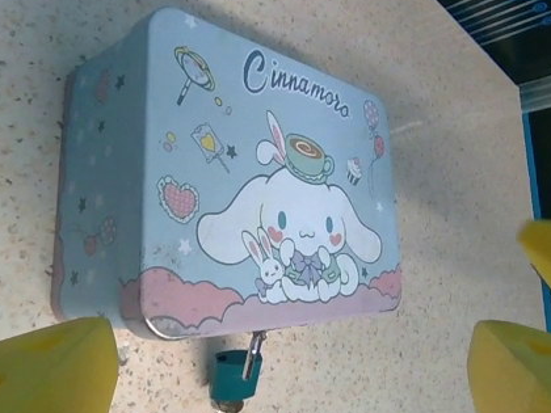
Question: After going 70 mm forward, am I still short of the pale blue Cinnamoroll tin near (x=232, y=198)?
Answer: Yes

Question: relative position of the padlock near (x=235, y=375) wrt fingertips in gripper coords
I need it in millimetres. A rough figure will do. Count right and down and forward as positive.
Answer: -29, 146, 114

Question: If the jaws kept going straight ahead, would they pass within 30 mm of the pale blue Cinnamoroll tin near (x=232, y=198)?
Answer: No

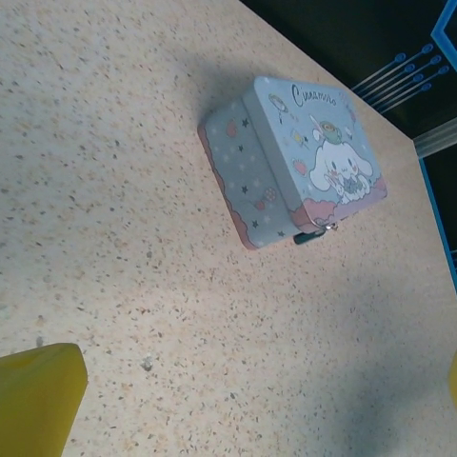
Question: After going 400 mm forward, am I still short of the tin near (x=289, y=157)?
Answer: No

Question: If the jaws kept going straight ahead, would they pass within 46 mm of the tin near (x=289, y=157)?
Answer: Yes

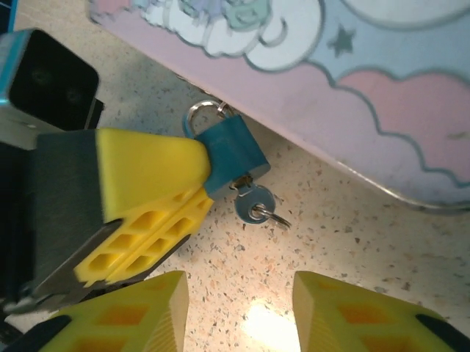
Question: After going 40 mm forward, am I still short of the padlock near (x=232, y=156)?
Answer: No

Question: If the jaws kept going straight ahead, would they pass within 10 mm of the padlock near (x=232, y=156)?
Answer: No

